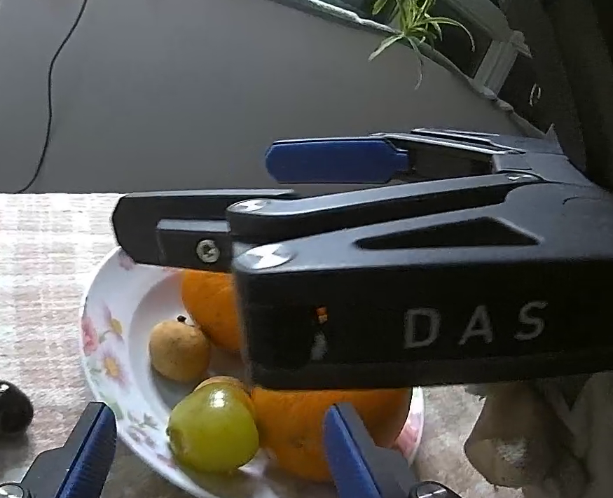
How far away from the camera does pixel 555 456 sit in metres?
0.103

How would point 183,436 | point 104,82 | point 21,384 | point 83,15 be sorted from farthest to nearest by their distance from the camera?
point 104,82
point 83,15
point 21,384
point 183,436

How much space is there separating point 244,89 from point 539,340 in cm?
61.7

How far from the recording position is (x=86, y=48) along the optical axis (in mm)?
441

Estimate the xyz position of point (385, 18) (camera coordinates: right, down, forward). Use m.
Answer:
(0.143, -0.372, 0.623)

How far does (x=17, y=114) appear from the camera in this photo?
43.6 cm

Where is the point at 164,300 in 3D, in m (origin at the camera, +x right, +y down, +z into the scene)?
(-0.074, 0.027, 0.216)

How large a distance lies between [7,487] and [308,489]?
0.119 m

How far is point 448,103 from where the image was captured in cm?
84.3

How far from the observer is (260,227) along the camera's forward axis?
0.234 feet

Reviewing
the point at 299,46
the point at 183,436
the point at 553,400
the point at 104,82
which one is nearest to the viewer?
the point at 553,400

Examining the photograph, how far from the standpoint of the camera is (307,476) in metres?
0.146

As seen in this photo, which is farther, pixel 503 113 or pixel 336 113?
pixel 503 113

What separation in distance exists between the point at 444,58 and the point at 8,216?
2.616 feet

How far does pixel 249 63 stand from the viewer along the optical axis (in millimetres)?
582

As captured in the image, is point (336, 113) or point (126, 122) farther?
point (336, 113)

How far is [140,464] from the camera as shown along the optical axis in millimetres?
153

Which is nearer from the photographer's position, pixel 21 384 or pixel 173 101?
pixel 21 384

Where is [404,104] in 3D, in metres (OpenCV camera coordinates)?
(0.196, -0.277, 0.787)

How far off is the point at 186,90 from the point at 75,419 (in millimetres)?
505

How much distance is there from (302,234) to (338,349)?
0.070ft

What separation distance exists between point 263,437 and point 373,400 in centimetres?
4.3

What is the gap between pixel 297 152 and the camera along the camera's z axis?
178 mm
